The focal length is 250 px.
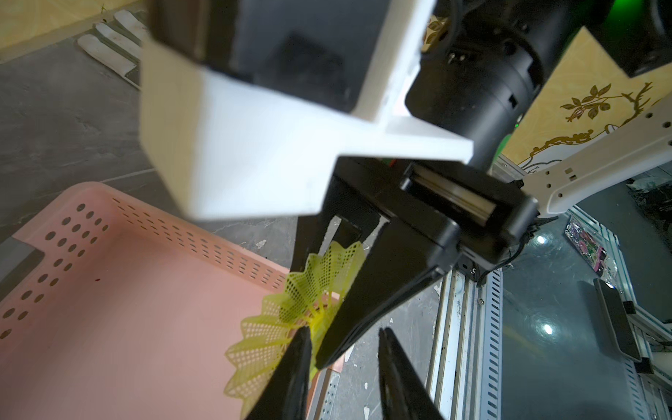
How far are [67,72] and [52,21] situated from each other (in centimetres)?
10.8

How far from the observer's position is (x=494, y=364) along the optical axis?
1.343 feet

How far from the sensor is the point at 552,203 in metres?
0.349

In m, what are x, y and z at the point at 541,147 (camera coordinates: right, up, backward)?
(0.551, 0.156, -0.639)

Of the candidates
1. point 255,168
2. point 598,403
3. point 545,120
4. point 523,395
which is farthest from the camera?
point 545,120

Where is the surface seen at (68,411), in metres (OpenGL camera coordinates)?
(-0.240, -0.169, -0.231)

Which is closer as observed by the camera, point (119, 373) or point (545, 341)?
point (119, 373)

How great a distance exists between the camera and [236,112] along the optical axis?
0.115 feet

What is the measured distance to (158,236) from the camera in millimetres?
294

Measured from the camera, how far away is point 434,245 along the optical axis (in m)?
0.083

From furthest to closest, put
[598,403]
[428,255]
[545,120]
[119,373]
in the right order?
[545,120] → [598,403] → [119,373] → [428,255]

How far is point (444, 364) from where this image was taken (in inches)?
14.94

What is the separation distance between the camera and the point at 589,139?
0.585m

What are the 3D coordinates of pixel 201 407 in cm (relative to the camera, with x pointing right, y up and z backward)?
(-14.0, -19.0, -26.3)

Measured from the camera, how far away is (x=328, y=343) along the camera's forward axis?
4.21 inches

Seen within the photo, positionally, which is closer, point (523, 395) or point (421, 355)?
point (421, 355)

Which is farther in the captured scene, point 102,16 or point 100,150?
point 102,16

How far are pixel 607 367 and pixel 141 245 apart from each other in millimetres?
864

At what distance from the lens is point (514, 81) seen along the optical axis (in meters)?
0.092

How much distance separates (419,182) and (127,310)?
1.083 ft

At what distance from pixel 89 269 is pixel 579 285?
919 millimetres

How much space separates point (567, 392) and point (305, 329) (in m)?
0.612

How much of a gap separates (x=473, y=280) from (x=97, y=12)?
80.8cm
